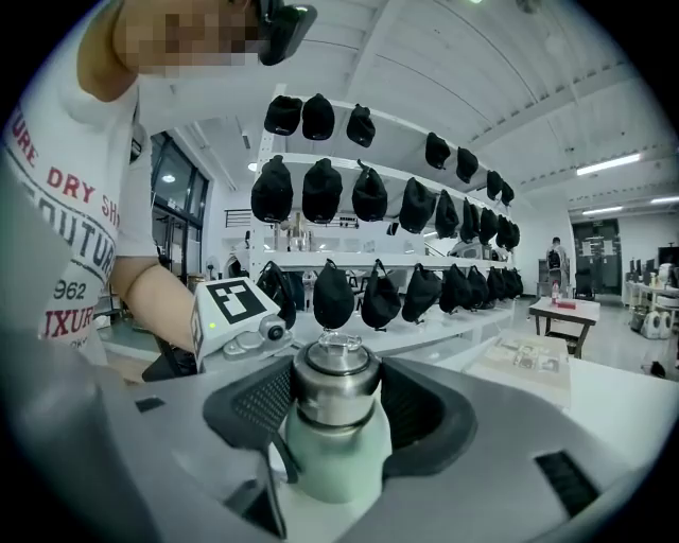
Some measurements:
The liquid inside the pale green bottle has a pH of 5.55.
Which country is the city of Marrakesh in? Marrakesh is in Morocco.
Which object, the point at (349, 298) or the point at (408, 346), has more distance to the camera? The point at (408, 346)
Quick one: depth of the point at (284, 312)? 518 mm
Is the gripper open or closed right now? Partly open, around a bottle
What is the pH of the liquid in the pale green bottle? The liquid in the pale green bottle has a pH of 5.55.
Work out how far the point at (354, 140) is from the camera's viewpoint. 600 mm
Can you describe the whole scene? A wide, round-edged view shows a bright indoor workspace with a white rack holding rows of black caps or bags. In front, a pale green bottle with a metal top sits between the gripper's fingers, and a person in a printed white T-shirt stands on the left. Tables and another person can be seen further back on the right.
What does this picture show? A gripper's black-padded fingers are on either side of a pale green bottle with a metal top, in front of a white rack of black caps or bags.
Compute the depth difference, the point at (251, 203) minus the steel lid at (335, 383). 405 mm
